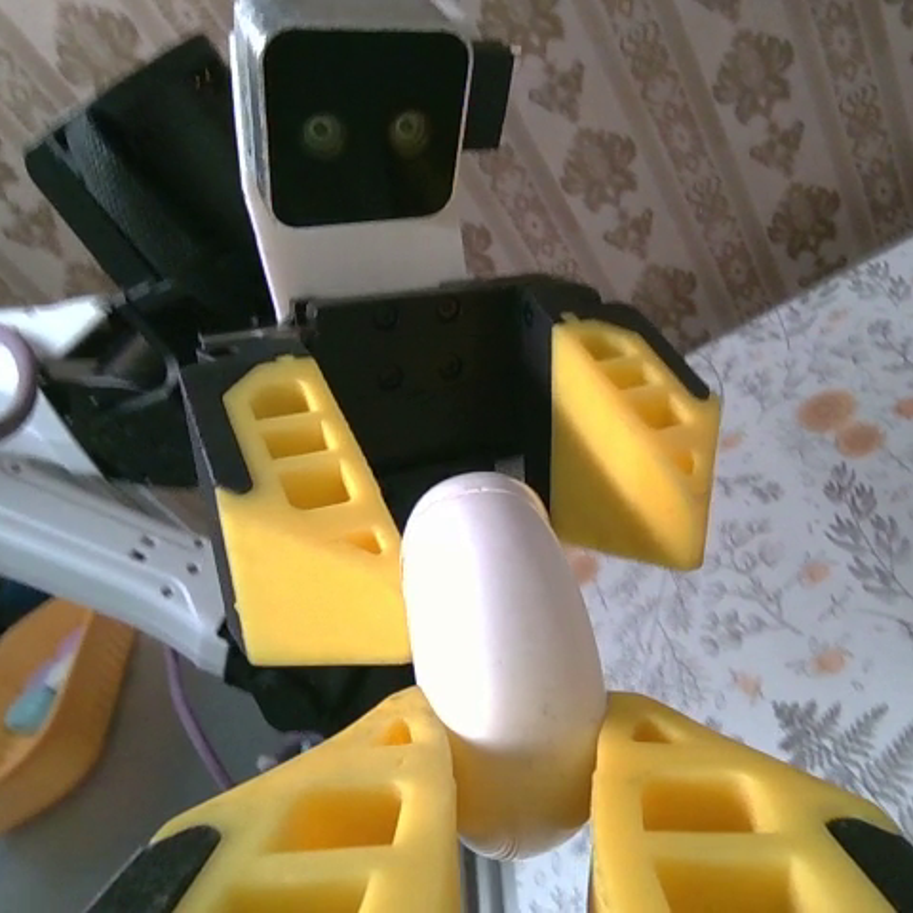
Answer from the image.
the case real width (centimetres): 2.1
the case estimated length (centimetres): 4.3
